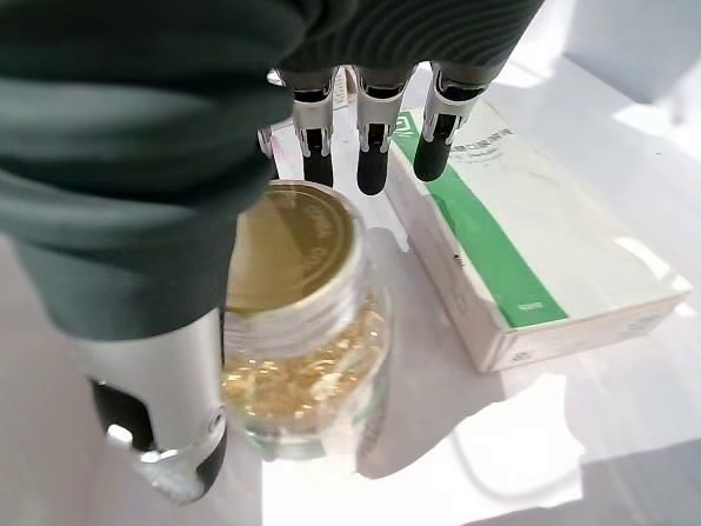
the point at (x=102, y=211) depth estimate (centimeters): 4.7
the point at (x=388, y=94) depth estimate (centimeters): 12.1
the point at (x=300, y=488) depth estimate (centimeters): 13.8
